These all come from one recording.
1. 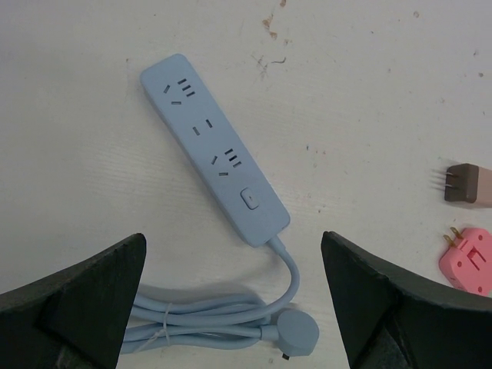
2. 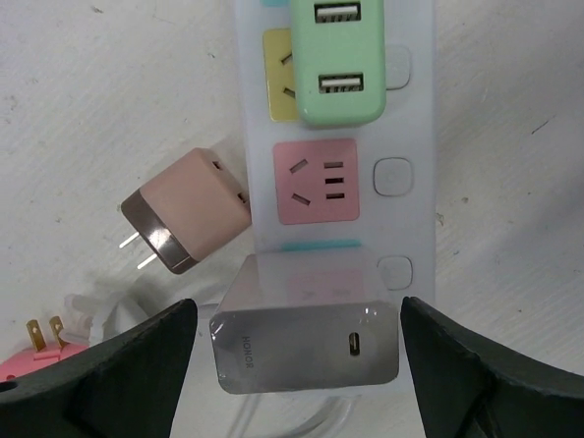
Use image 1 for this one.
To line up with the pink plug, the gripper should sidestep right.
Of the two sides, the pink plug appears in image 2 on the left.
